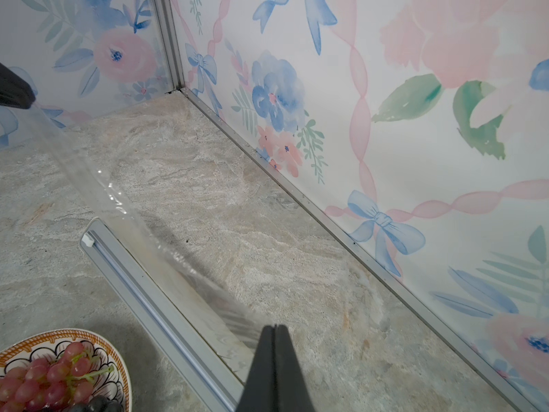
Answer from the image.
From the camera, how far is point 540,21? Reply in plain English. Along the camera's viewing axis, point 540,21 is 19.4 cm out.
From the camera, how far is point 104,182? Reply in plain English. Point 104,182 sits 47.2 cm from the camera.
Report the depth value at point 217,186. Reply in plain English. Along the camera's viewing axis, point 217,186 is 50.1 cm out.
From the camera, how far is point 413,288? Reply in plain English. The distance from the camera to point 413,288 is 42.7 cm.
How distant is point 413,288 from point 378,175? Reply in plain English. The 3D distance between point 378,175 and point 413,288 comes to 21.8 cm.
Given point 378,175 and point 439,175, return the one closer to the camera. Reply in plain English. Between point 378,175 and point 439,175, the one more in the foreground is point 439,175.
What's the distance to point 82,44 from the camera position? Reply in plain English. From the viewpoint of this photo, point 82,44 is 54.3 cm away.
Estimate the true distance between point 82,44 and point 217,186. Reply in plain English. Going straight from point 82,44 to point 217,186 covers 44.7 cm.
